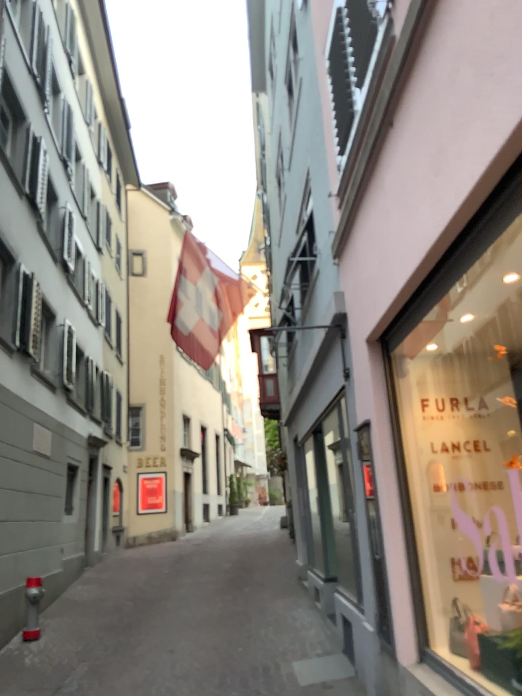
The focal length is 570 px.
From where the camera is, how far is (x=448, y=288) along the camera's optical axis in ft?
9.74

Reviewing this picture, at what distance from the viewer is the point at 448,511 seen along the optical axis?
12.7 ft

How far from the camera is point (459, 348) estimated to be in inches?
159

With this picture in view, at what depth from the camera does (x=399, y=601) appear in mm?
3689

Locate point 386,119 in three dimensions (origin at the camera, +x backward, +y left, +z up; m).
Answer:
(-3.32, -0.72, 1.32)

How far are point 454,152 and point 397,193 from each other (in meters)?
0.85

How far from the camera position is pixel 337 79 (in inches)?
162

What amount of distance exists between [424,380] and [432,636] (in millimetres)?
1698

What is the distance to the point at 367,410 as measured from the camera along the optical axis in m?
4.19

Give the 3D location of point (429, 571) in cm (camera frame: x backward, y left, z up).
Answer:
(-382, -112, -151)

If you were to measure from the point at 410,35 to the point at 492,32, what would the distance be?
2.96ft

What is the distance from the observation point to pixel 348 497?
4.92 m

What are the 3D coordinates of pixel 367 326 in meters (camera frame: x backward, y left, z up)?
(-3.88, -0.71, 0.13)

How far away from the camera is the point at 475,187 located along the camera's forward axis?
2201mm

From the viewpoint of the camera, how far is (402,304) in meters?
3.44
